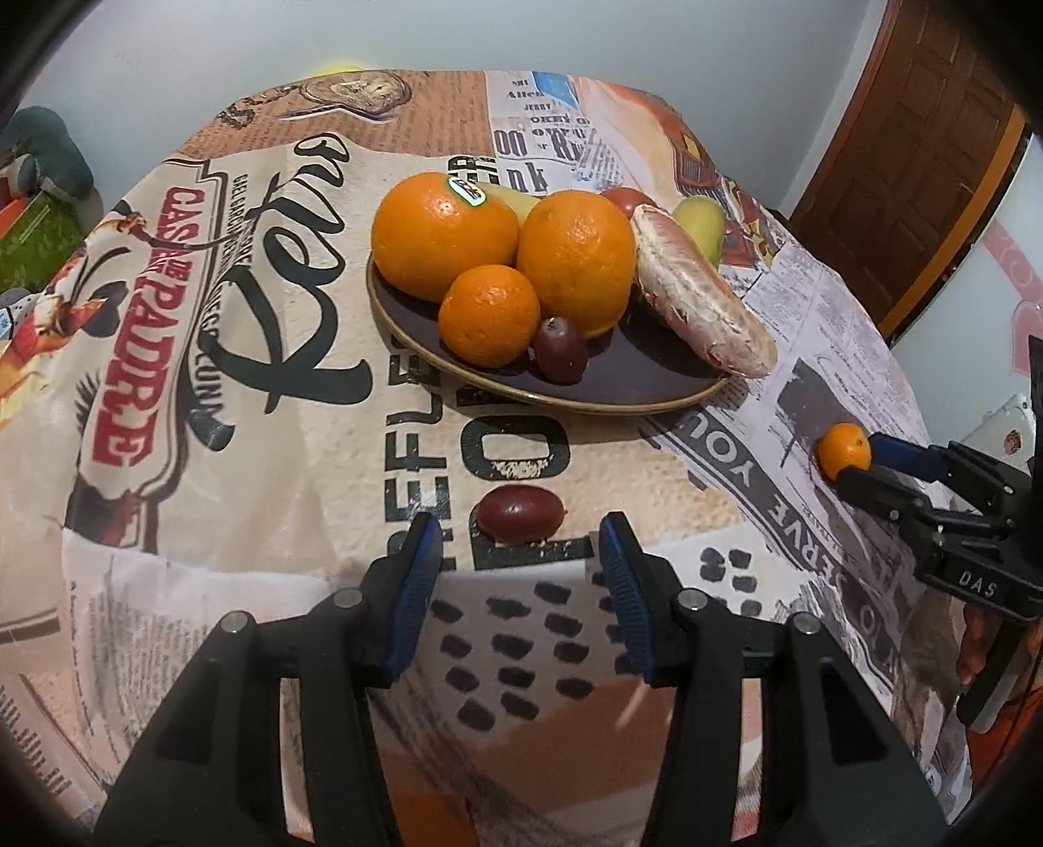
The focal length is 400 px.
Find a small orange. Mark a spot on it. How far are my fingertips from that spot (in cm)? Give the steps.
Where the fingertips would meet: pixel (522, 524), depth: about 13.1 cm
Small orange: pixel (490, 307), depth: about 12.7 cm
Ahead = object depth - fingertip depth = 12.7 - 13.1 = -0.4 cm
Right of the fingertips: about -1.0 cm
Down from the fingertips: about -7.1 cm
Total distance = sqrt(ahead^2 + right^2 + down^2) = sqrt((-0.4)^2 + (-1.0)^2 + (-7.1)^2) = 7.2 cm
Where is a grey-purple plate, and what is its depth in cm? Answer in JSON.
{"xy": [643, 369], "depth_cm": 16.9}
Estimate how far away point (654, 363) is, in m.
0.175
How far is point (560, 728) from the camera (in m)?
0.095
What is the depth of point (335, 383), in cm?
14.8
